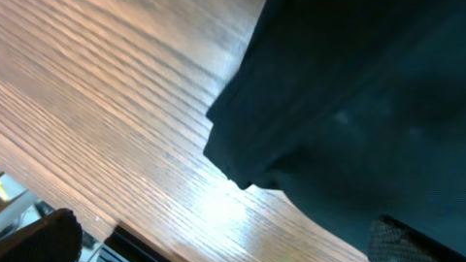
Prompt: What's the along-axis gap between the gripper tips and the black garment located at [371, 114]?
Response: 3.9 cm

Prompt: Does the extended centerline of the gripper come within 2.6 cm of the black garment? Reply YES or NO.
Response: NO

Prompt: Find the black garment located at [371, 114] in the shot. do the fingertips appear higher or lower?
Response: lower

